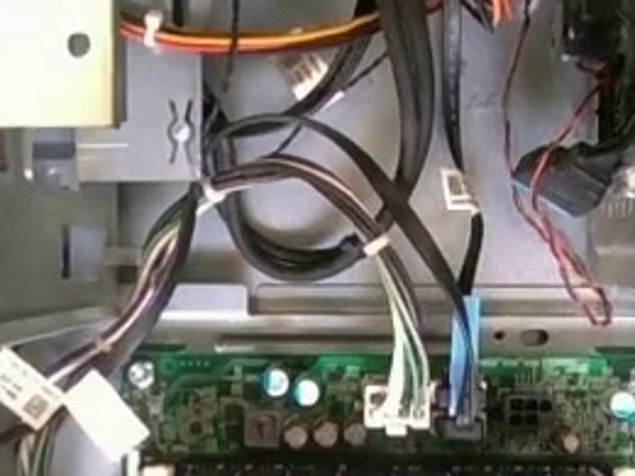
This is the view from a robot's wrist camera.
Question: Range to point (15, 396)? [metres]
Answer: 0.271 metres, roughly.

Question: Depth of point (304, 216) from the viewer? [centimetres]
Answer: I'd estimate 31.7 centimetres.

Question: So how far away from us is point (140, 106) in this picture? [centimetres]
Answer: That's 26.2 centimetres.

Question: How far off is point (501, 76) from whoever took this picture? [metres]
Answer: About 0.314 metres.

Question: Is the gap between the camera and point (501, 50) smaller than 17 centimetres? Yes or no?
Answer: No

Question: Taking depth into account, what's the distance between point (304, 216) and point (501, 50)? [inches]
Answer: approx 3.2 inches

